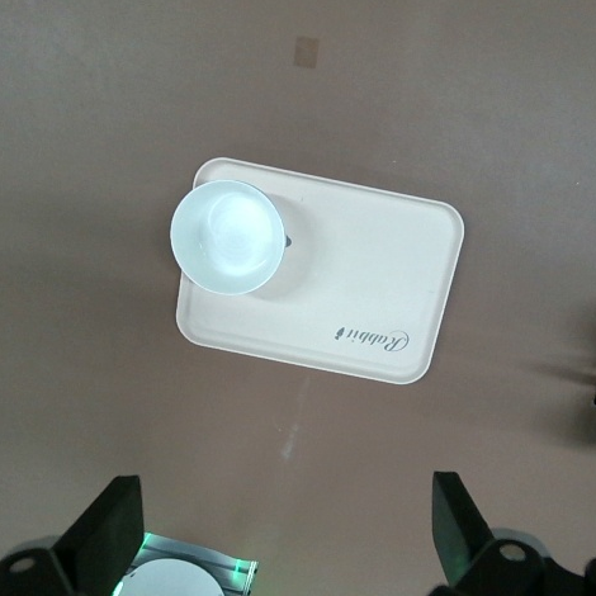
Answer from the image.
Current distance from fingertips to the tray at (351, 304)?
A) 0.90 m
B) 0.19 m
C) 1.94 m
D) 0.42 m
D)
